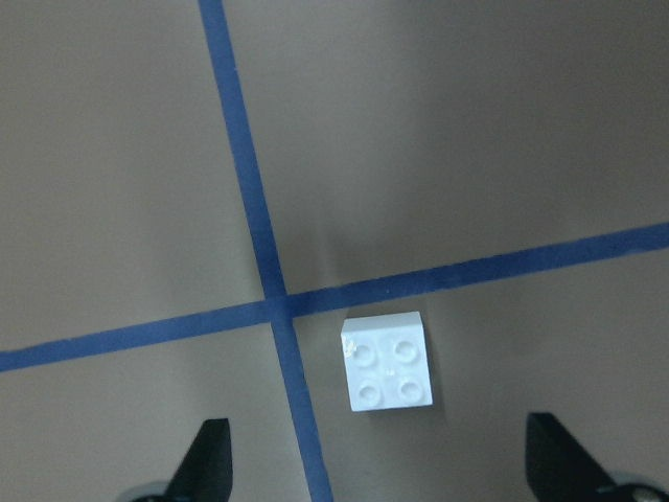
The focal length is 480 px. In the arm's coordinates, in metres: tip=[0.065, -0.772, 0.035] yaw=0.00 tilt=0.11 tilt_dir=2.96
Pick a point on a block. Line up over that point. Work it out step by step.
Block: at (382, 345)
Spot straight below the gripper: (377, 401)
Error right in the picture: about 0.002 m
Error up in the picture: about 0.021 m
Picture right, in the arm's axes = (cos(yaw), sin(yaw)) = (cos(0.00), sin(0.00)) = (1.000, 0.000)
Picture up, in the arm's axes = (-sin(yaw), cos(yaw)) = (0.000, 1.000)
Move = error right * picture right + error up * picture up = 0.002 * (1.000, 0.000) + 0.021 * (0.000, 1.000) = (0.002, 0.021) m
Target = tip + move = (0.065, -0.772) + (0.002, 0.021) = (0.067, -0.751) m
Distance to move = sqrt(0.002^2 + 0.021^2) = 0.021 m
Lined up already (within 0.02 m)? 0.021 >= 0.02, so no
